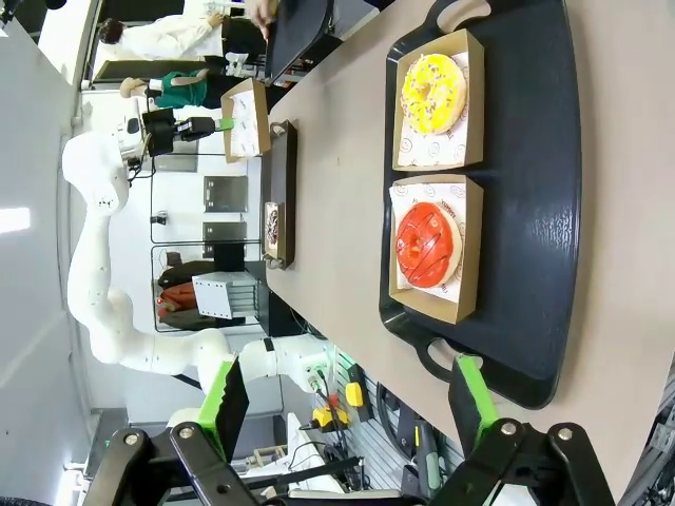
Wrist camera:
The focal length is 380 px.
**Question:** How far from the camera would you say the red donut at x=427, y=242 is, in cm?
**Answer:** Approx. 40.2 cm

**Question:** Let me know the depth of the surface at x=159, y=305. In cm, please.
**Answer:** Approx. 395.9 cm

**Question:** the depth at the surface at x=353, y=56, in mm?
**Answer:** Approx. 620 mm

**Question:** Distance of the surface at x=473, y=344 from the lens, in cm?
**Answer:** Approx. 38.4 cm

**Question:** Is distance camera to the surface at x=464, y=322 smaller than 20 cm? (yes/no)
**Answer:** No

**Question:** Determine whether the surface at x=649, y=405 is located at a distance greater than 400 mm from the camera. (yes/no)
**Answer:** No

